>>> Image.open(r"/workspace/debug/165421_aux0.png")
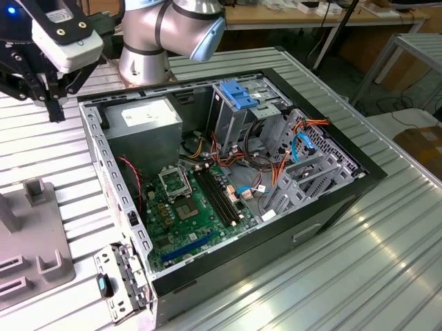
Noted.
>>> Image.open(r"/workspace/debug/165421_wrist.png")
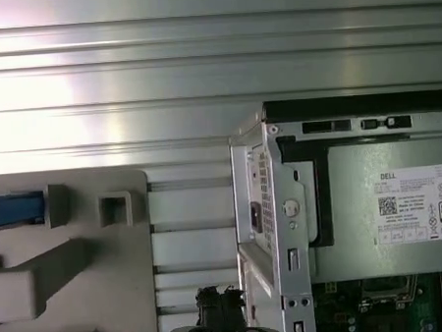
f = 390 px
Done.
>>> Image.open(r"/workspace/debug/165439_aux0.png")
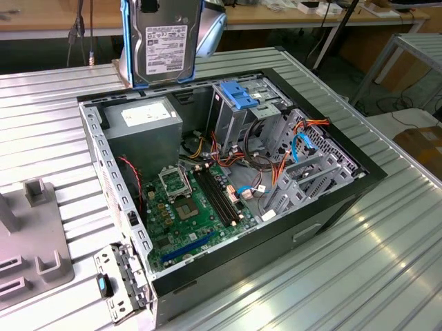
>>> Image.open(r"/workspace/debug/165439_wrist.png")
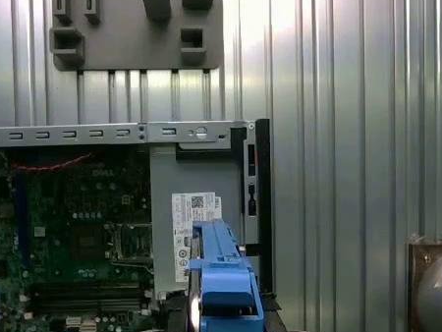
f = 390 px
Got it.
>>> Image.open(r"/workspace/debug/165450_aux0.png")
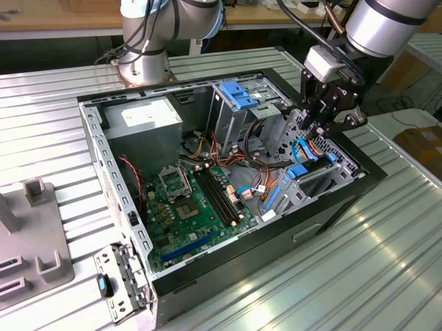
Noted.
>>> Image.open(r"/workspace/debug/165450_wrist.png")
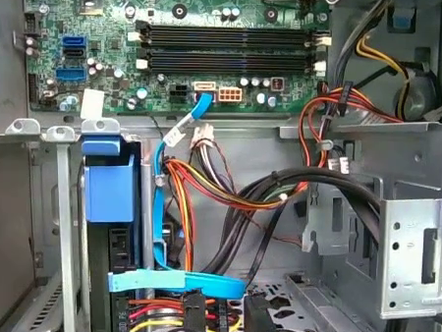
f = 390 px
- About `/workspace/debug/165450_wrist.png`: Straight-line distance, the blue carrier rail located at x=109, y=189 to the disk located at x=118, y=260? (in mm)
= 35
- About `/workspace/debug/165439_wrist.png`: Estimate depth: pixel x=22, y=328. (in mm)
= 459
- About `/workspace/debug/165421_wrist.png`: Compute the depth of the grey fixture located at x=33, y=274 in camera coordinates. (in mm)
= 222
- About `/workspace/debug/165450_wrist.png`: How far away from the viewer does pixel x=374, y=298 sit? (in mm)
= 276
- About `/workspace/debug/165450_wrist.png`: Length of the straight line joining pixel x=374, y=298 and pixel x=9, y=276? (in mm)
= 255
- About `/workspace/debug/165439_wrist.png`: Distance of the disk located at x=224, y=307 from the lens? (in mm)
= 129
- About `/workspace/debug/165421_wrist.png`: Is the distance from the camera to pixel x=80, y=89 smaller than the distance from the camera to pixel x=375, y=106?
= No.
